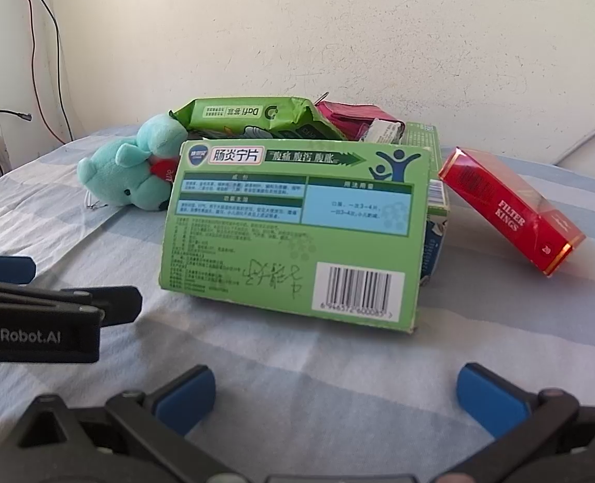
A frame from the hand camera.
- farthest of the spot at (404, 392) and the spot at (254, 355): spot at (254, 355)
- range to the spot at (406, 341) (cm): 16.9
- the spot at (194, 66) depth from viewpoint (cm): 52.6
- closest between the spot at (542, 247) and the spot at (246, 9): spot at (542, 247)
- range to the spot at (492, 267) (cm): 20.9
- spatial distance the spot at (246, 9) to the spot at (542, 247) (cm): 45.9
